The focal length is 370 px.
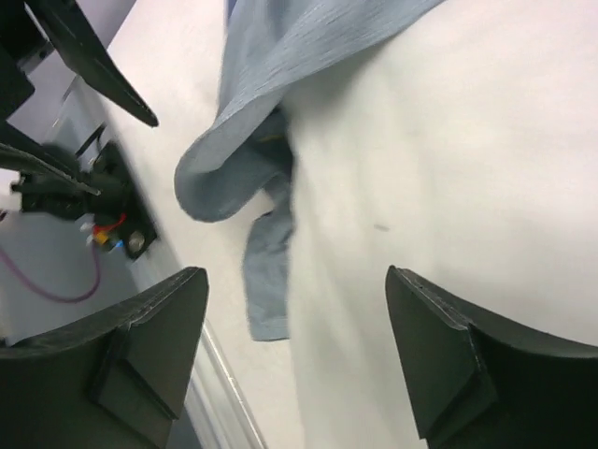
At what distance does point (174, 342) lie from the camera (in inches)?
4.33

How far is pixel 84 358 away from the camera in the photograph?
0.07 m

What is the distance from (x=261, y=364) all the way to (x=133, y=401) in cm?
35.0

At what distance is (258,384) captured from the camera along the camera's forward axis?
0.41 meters

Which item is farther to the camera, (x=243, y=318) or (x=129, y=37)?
(x=129, y=37)

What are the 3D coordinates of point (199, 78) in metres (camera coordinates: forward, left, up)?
(0.510, 0.136, 0.202)

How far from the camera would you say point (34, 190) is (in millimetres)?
447

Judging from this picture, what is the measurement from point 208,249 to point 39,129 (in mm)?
516

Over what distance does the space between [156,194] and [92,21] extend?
13.05 inches

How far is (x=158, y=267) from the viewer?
520 millimetres

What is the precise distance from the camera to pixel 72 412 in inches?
2.46

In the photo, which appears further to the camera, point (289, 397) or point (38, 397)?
point (289, 397)

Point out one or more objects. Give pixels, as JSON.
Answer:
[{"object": "pillow", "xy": [448, 140]}]

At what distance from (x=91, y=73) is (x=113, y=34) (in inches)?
19.81

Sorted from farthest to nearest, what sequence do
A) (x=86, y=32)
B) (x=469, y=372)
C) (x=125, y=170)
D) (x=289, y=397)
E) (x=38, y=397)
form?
(x=125, y=170), (x=289, y=397), (x=86, y=32), (x=469, y=372), (x=38, y=397)

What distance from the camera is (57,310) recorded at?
65.0 centimetres

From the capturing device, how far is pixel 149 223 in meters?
0.53

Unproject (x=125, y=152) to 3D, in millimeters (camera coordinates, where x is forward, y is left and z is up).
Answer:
(588, 275, 114)
